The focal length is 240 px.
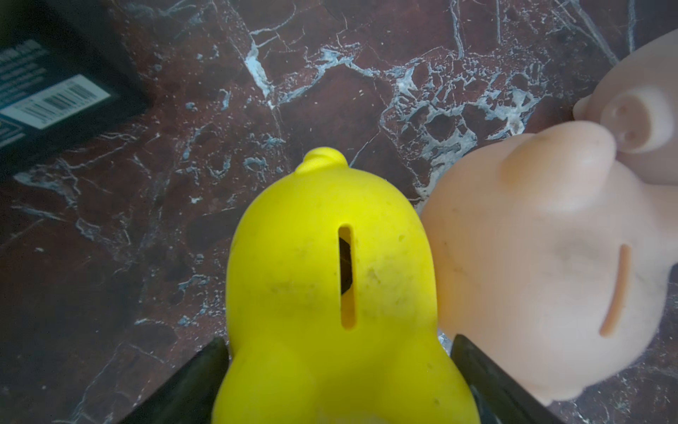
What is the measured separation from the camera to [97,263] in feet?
0.525

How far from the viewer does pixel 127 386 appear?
6.05 inches

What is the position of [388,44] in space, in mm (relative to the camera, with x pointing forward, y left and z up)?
(202, -43, 133)

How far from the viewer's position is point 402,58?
0.202 m

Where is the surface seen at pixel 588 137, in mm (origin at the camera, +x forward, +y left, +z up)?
(83, -88, 24)

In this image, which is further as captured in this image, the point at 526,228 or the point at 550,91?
the point at 550,91

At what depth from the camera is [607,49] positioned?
227mm

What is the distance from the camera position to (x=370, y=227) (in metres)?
0.082

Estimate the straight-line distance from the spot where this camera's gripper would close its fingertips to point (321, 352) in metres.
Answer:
0.026

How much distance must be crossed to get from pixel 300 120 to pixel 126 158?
0.127 meters

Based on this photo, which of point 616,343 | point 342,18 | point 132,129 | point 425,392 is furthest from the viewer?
point 342,18

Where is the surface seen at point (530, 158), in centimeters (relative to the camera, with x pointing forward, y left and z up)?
(9.5, -7.7, 2.0)

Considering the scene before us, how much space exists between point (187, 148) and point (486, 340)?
0.213 metres

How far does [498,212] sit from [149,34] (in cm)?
26.0

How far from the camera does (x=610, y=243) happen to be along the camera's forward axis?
88 mm

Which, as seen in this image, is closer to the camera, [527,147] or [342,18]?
[527,147]

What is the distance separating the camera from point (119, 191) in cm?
16.6

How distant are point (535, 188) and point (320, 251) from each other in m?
0.088

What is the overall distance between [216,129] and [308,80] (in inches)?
3.13

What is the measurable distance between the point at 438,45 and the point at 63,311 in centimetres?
33.6

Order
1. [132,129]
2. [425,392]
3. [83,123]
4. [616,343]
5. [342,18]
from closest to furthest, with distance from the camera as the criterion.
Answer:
[425,392] < [616,343] < [83,123] < [132,129] < [342,18]

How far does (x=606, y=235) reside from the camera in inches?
3.48

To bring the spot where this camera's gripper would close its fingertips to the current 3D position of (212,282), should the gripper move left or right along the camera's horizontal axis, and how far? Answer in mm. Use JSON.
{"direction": "left", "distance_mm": 88}

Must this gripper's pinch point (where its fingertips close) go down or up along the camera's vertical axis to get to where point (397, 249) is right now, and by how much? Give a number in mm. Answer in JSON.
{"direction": "up", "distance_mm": 38}

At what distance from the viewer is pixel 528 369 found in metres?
0.099

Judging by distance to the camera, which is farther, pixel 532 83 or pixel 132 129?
pixel 532 83

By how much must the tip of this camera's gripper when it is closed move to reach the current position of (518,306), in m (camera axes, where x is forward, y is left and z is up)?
(0.001, -0.073, 0.014)
